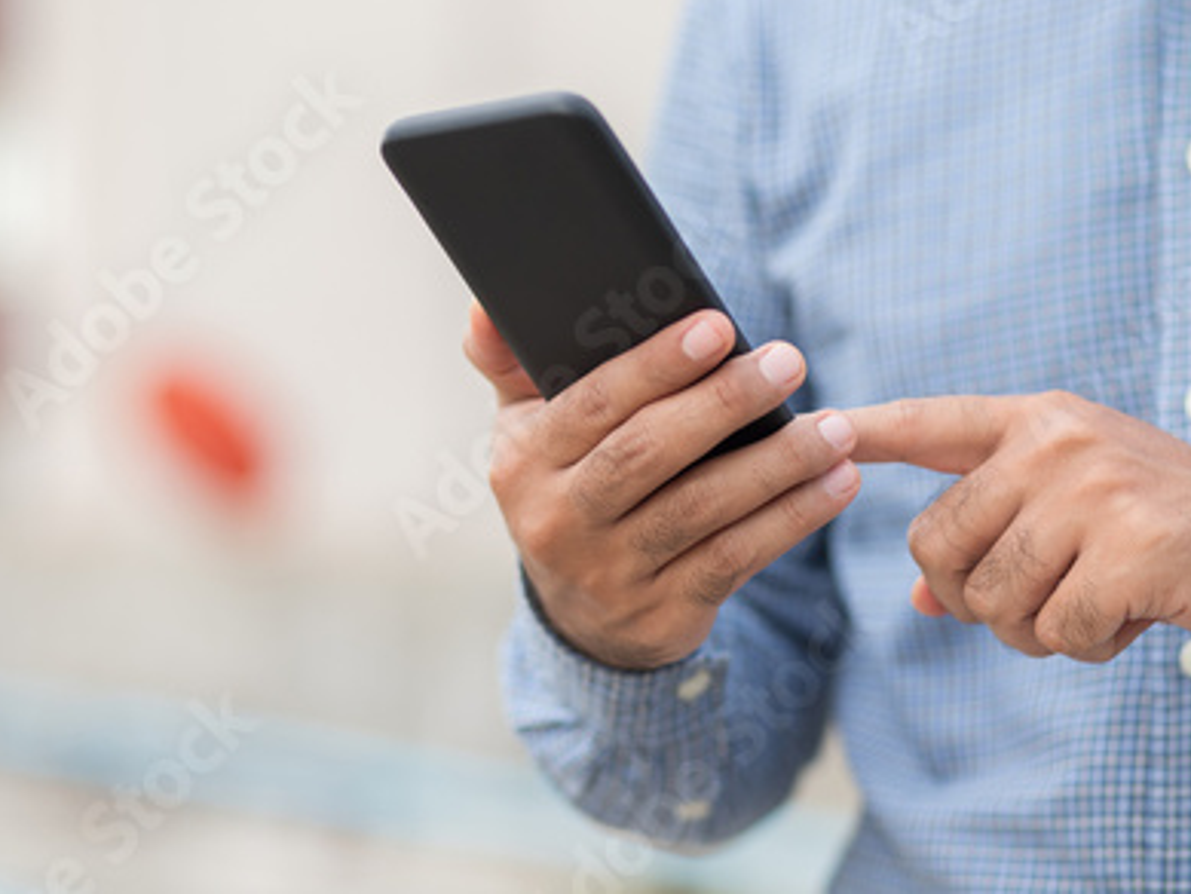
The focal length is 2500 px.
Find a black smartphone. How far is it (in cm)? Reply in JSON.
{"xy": [555, 234], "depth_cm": 75.5}
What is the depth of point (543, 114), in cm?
72.6
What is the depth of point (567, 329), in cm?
76.8
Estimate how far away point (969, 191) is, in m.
0.886
